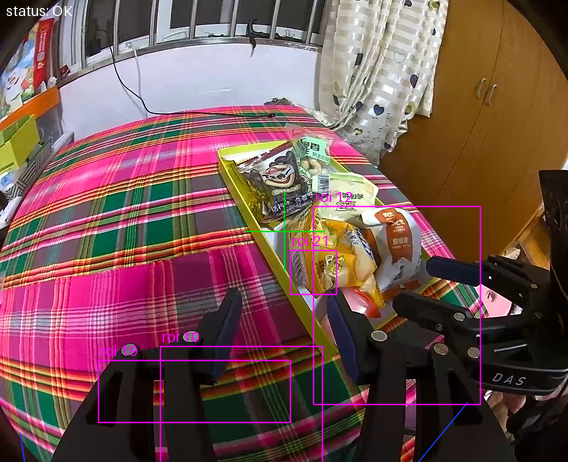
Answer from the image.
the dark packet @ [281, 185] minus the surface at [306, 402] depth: 76 millimeters
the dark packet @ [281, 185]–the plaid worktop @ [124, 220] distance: 196 millimeters
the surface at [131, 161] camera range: 300 millimeters
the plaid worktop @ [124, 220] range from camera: 219 millimeters
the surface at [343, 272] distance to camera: 140 millimeters
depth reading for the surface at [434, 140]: 715 millimeters
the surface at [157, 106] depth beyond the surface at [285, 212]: 377 millimeters
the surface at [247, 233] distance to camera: 232 millimeters
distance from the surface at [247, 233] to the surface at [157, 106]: 710 millimeters
